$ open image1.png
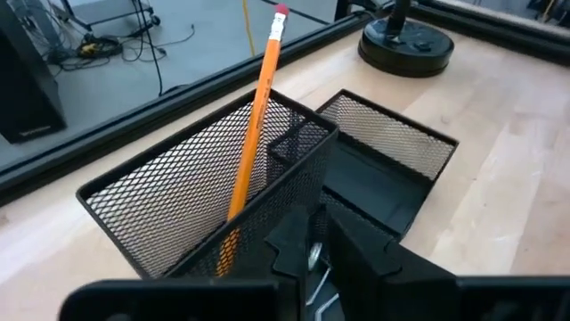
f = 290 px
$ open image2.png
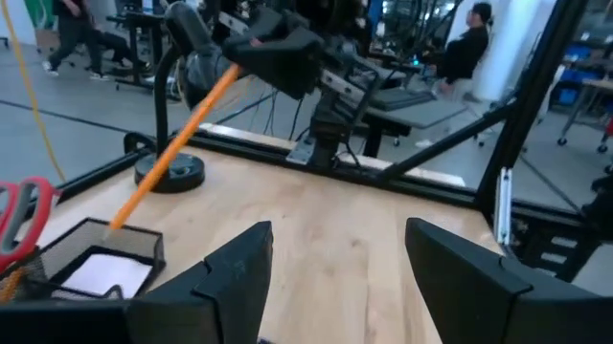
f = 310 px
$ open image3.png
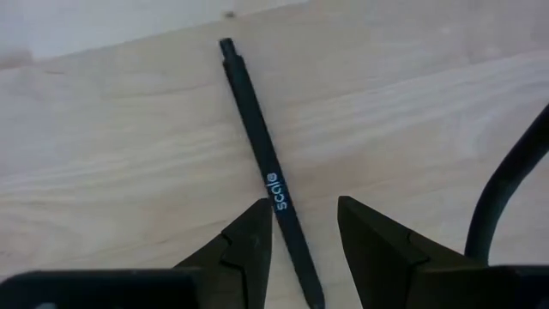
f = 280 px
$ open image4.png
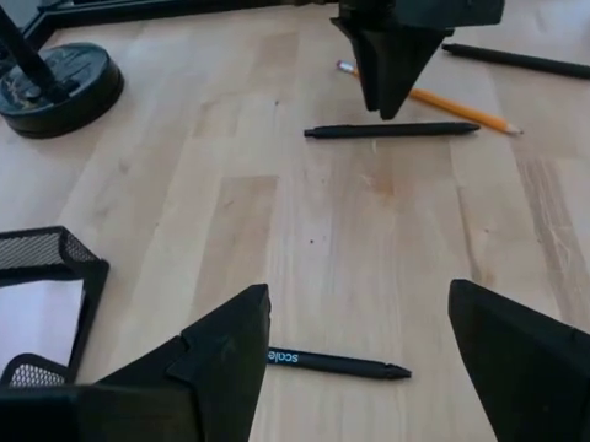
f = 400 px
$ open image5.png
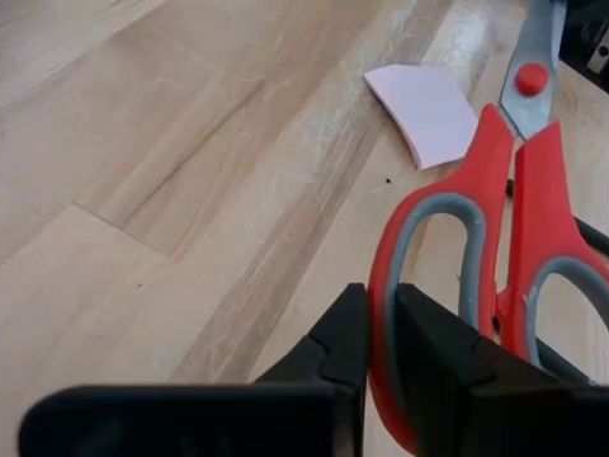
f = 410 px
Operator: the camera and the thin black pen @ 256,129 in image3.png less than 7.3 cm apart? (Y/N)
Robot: N.
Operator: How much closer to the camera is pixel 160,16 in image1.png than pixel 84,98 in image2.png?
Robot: 104.7 cm.
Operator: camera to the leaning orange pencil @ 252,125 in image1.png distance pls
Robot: Approximately 15.7 cm.
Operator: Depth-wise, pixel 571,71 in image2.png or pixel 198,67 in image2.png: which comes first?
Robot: Pixel 198,67 in image2.png.
